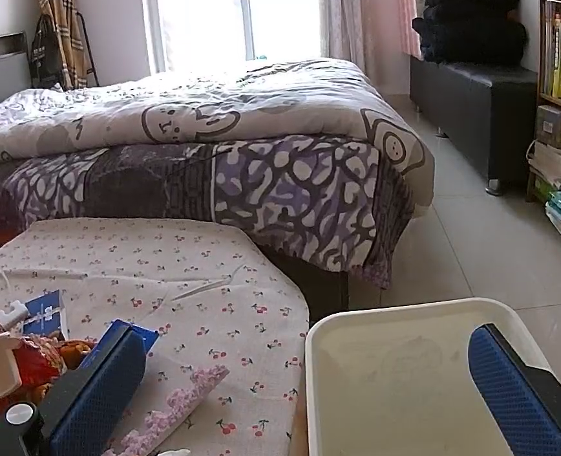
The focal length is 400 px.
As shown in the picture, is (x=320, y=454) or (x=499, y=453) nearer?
(x=320, y=454)

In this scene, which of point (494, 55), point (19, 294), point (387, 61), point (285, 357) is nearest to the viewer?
point (285, 357)

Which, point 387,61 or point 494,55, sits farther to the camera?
point 387,61

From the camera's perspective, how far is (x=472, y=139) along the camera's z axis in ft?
4.144

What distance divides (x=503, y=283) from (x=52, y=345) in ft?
2.807

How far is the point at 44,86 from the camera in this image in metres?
2.170

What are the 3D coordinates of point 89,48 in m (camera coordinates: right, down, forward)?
(-1.454, -1.320, 2.526)

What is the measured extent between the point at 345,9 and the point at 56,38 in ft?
6.203

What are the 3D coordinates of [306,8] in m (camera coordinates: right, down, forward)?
(0.150, -1.427, 2.313)

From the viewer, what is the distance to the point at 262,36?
245.7cm

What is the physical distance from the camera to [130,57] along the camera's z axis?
2569mm

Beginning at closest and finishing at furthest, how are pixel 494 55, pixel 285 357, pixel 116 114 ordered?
pixel 285 357 → pixel 116 114 → pixel 494 55

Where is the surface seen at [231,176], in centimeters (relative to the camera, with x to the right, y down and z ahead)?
(-8.1, -8.3, 64.1)

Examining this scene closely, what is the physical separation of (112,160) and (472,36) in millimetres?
1531

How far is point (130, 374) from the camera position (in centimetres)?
9.8

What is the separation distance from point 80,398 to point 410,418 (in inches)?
19.04

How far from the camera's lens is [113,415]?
0.284ft

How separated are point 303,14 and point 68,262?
2.352 meters

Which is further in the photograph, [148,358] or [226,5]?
[226,5]

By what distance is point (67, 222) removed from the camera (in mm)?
672

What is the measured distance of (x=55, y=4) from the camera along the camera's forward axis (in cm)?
208.7

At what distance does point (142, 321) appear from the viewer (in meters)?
0.424

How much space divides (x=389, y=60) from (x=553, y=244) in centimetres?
181.8
